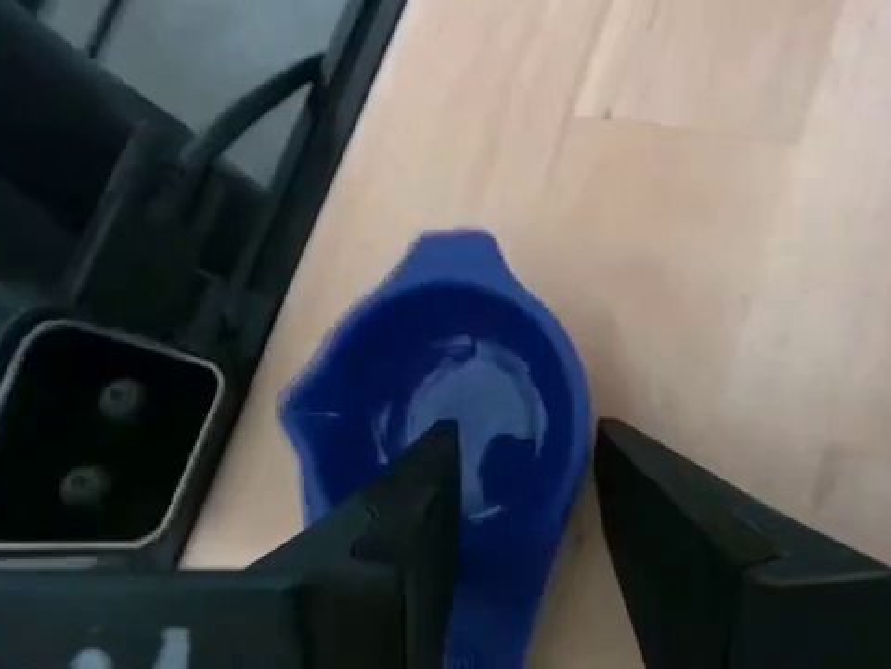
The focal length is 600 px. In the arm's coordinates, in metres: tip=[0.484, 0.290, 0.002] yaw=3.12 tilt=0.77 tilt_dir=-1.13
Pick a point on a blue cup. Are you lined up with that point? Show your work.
Blue cup: pixel (444, 409)
Spot straight below the gripper: (532, 437)
Offset right in the picture ≈ -0.014 m
Offset up in the picture ≈ 0.005 m
Picture right, in the arm's axes = (cos(yaw), sin(yaw)) = (cos(3.12), sin(3.12)) = (-1.000, 0.022)
Picture up, in the arm's axes = (-sin(yaw), cos(yaw)) = (-0.022, -1.000)
Move = offset right × picture right + offset up × picture up = -0.014 × (-1.000, 0.022) + 0.005 × (-0.022, -1.000) = (0.014, -0.005) m
Target = tip + move = (0.484, 0.290) + (0.014, -0.005) = (0.498, 0.285) m
Distance to move = √(0.014² + (-0.005)²) = 0.015 m
Lined up (within 0.02 m)? 0.015 < 0.02, so yes
